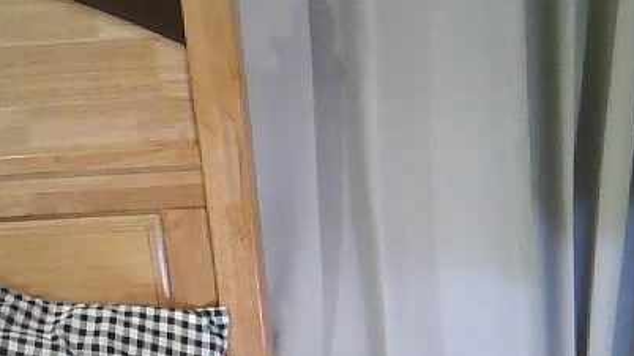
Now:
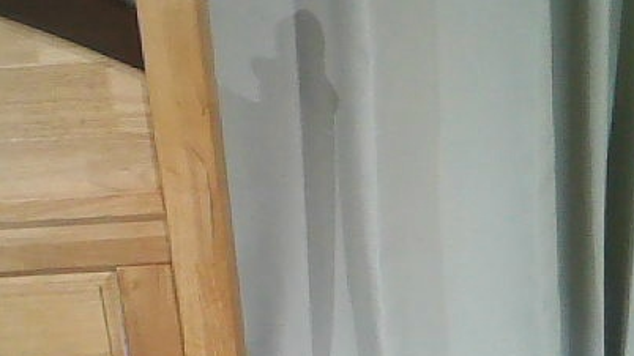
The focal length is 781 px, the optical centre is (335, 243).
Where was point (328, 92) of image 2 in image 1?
[337, 65]
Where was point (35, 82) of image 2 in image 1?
[96, 54]
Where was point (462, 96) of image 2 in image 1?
[450, 69]
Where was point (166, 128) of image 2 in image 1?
[203, 92]
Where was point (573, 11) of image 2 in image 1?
out of view
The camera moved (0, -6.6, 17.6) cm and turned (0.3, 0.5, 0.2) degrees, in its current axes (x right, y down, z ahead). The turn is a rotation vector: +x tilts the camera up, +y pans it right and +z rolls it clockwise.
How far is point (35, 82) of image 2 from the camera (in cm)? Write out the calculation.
Same point in image 1: (96, 54)
Lens distortion: small
With the camera's turn undone = (96, 54) rotated by (-0.3, -0.5, -0.2) degrees = (88, 59)
Disparity in x = 88 - 35 = 53 px
Pixels from centre = 88 - 335 = -247 px
Depth = (focal length · move right - pixels from centre · move ahead) / disparity = (781 · 0 - (-247) · 17.6) / 53 = (0 - (-4347.2)) / 53 = 4347.2 / 53 = 82.0 cm
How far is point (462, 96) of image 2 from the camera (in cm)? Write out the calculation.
Same point in image 1: (450, 69)
Lens distortion: small
With the camera's turn undone = (450, 69) rotated by (-0.3, -0.5, -0.2) degrees = (442, 73)
Disparity in y = 73 - 96 = -23 px
Pixels from centre = 73 - 243 = -170 px
Depth = (focal length · move down - pixels from centre · move ahead) / disparity = (781 · (-6.6) - (-170) · 17.6) / (-23) = (-5154.6 - (-2992)) / (-23) = -2162.6 / (-23) = 94.0 cm
